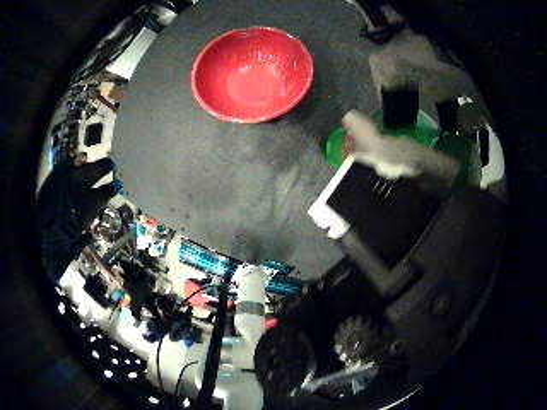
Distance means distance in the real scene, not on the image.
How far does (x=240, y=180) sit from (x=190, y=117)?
0.153 m

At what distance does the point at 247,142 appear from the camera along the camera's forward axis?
0.213 metres

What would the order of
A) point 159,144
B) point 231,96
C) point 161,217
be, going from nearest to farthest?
point 231,96
point 159,144
point 161,217

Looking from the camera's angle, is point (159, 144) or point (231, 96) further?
point (159, 144)

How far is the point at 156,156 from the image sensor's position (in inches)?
8.55

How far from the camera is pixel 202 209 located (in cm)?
26.0

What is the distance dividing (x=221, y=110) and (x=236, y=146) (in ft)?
0.236

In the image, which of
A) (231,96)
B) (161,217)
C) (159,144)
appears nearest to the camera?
(231,96)

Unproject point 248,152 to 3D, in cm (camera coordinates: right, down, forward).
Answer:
(-3.7, -8.3, 22.0)

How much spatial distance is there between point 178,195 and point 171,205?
0.037 metres

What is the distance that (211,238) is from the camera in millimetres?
287

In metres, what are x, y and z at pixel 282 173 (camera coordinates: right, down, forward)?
(0.022, -0.049, 0.233)

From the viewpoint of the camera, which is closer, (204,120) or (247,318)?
(204,120)

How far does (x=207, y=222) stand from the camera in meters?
0.272

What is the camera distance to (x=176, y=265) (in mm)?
1577

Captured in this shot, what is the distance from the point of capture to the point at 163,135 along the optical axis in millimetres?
202

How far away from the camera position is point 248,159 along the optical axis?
0.225 m

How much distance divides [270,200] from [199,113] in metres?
0.209

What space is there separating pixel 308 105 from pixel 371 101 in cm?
13.7

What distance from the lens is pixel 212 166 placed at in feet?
0.749

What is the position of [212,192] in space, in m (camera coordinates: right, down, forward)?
(-0.112, -0.018, 0.246)

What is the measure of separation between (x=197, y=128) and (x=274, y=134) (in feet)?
0.454

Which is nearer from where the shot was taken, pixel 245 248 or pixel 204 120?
pixel 204 120
